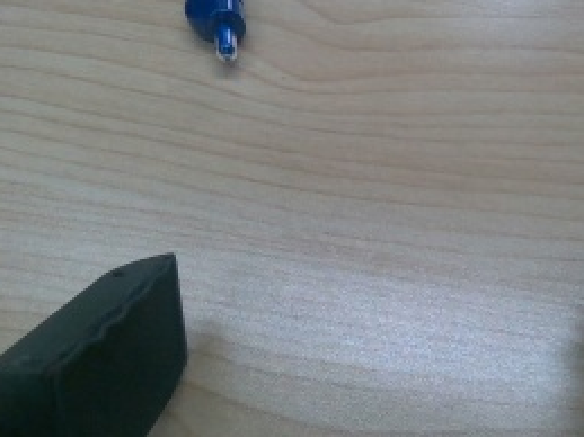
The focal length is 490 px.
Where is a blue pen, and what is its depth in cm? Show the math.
Position in the image: (224, 21)
Edges: (188, 20), (242, 20)
Span in the image = 242 − 188 = 54 px
Actual span ≈ 1.5 cm
Distance = focal length × actual span / span in the image = 490 × 1.5 / 54 = 13.6 cm
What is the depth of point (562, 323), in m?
0.103
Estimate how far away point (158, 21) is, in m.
0.145
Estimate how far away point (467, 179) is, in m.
0.119
